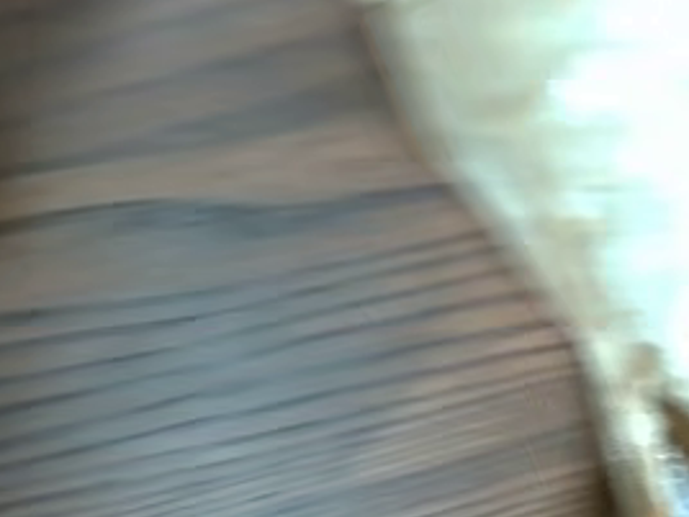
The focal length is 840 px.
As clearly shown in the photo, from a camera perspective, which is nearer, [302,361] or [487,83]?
[487,83]

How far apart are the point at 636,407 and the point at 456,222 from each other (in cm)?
4.7

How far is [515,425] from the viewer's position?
0.161m

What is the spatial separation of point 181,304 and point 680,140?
2.92 inches

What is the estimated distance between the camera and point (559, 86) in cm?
11.0

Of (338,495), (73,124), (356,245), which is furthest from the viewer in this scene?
(338,495)

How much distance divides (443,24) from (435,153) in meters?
0.021

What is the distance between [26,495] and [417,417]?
6.8cm

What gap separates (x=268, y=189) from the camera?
0.399ft

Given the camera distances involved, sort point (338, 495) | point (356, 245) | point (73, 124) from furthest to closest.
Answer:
1. point (338, 495)
2. point (356, 245)
3. point (73, 124)

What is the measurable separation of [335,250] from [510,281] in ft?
0.108

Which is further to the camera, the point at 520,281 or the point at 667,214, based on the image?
the point at 520,281

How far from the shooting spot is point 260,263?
12.7cm

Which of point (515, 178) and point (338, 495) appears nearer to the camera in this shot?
point (515, 178)

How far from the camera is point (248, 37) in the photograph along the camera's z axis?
11.0cm

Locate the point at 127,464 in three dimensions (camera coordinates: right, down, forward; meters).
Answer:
(-0.036, 0.034, 0.138)

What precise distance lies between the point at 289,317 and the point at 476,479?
0.193ft

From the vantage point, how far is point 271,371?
0.451ft

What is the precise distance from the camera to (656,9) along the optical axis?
0.103 metres

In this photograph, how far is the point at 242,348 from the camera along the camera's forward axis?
134 millimetres

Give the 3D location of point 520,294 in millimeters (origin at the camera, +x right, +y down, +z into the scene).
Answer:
(31, 6, 145)

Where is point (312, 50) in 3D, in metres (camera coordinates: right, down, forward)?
(-0.004, -0.028, 0.113)

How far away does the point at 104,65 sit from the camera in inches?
4.20
